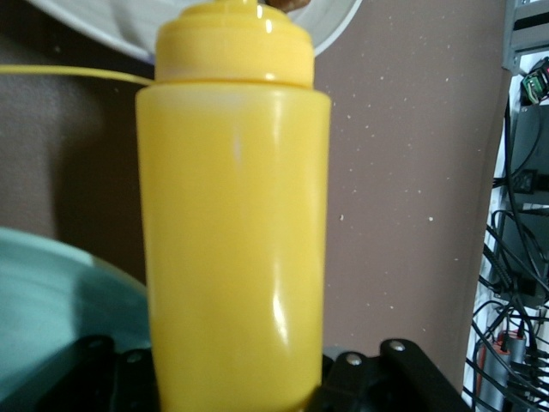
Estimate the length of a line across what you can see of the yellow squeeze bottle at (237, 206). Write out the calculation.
Physical span ≈ 4.8 cm
Edges: (141, 206), (326, 206)
Span in the image = 326 - 141 = 185 px
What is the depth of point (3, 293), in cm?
9.5
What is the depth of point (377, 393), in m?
0.096
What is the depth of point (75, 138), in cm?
11.0
